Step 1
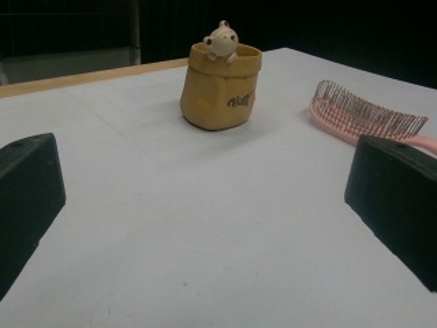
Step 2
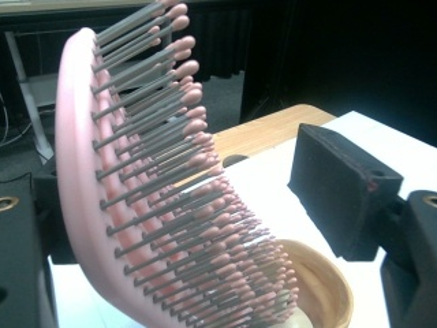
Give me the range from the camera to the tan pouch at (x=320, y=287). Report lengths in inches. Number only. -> 7.6
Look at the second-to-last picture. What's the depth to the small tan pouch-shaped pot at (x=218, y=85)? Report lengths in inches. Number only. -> 11.6
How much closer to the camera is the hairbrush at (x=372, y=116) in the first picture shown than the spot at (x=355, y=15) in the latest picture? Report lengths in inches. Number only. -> 34.1
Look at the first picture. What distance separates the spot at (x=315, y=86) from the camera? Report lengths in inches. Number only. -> 19.7
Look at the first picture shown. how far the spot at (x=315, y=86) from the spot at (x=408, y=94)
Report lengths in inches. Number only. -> 6.1
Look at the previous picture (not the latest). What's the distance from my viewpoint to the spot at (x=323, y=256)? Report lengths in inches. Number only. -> 7.8
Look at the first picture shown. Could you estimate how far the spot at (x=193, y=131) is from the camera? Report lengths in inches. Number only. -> 12.5
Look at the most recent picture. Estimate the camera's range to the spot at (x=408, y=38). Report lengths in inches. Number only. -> 42.5
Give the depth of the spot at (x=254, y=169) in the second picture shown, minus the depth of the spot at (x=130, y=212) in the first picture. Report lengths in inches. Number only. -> 7.2
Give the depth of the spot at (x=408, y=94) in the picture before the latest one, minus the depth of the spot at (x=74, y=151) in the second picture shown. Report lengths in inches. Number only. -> 17.6
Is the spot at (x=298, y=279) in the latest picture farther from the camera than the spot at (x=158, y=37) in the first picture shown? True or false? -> False.
